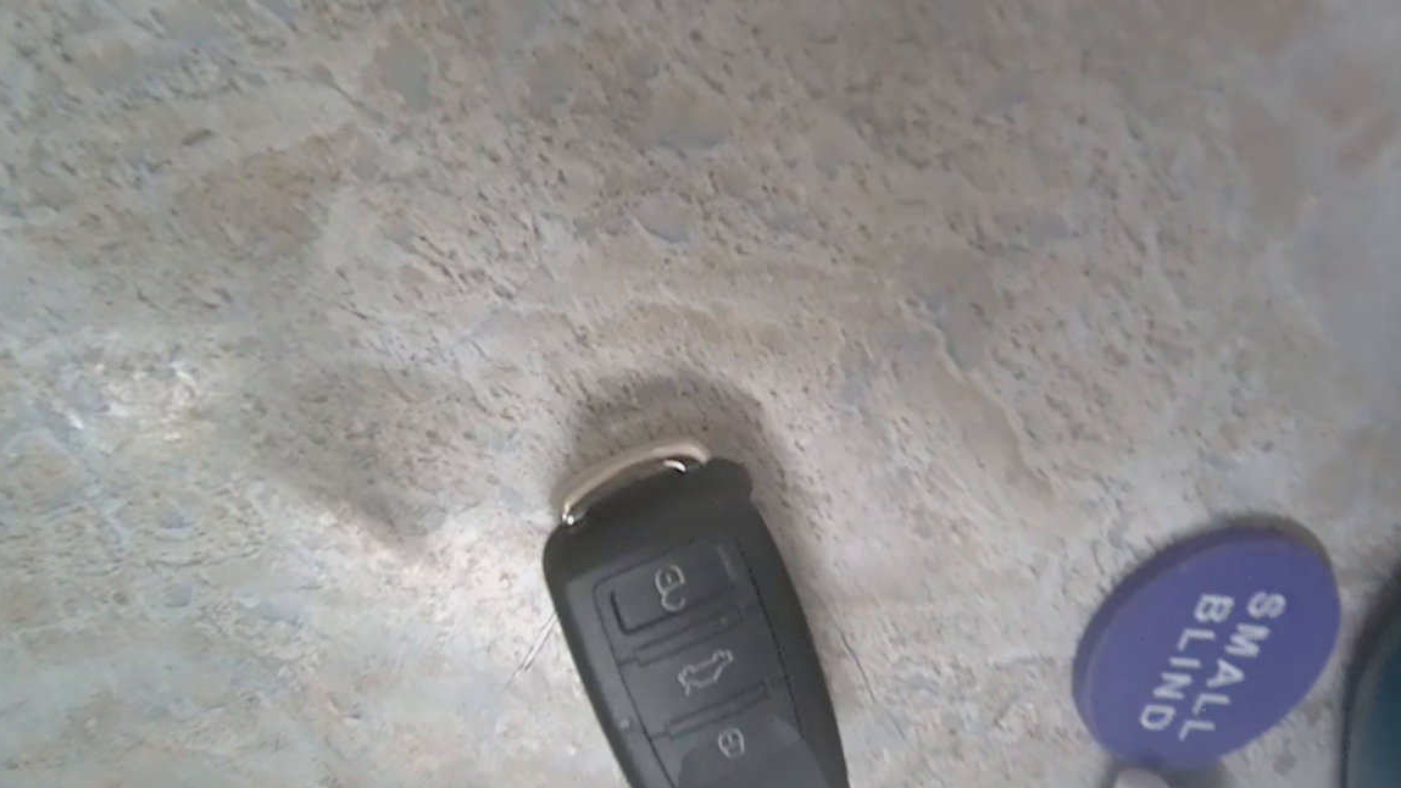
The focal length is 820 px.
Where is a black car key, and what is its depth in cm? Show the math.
Position in the image: (679, 611)
Opposite edges: (589, 697), (801, 612)
Apparent size = sqrt((801 - 589)**2 + (697 - 612)**2) = 228 px
True size ~ 3.1 cm
Distance from the camera = focal length * true size / apparent size = 820 * 3.1 / 228 = 11.1 cm
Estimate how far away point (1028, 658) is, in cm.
14.2
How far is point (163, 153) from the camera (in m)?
0.096
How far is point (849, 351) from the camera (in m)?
0.116
